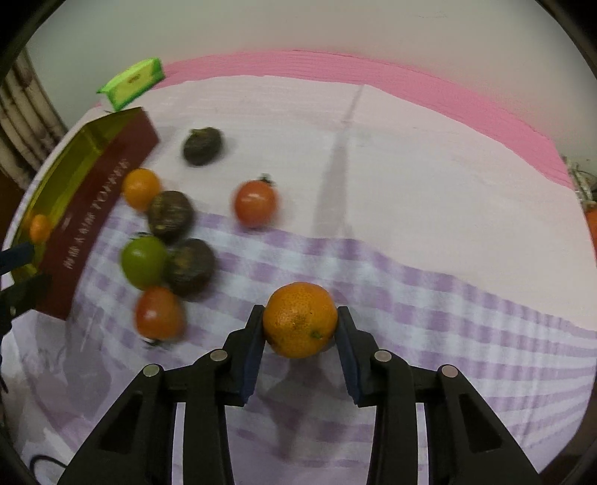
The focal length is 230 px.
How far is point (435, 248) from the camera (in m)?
0.148
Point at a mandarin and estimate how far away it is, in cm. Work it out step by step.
Pixel: (300, 320)
Edge pixels: (263, 327), (337, 312)
Size in the image = √((337 - 263)² + (327 - 312)²) = 76 px
Actual size ≈ 3.5 cm
Distance = focal length × actual size / size in the image = 230 × 3.5 / 76 = 10.6 cm
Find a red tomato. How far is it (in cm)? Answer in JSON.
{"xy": [161, 312], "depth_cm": 10.9}
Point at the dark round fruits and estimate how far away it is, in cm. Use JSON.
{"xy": [188, 265], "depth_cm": 12.4}
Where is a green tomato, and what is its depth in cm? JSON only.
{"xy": [144, 261], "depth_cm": 11.7}
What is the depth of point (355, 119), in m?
0.208
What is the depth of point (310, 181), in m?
0.174
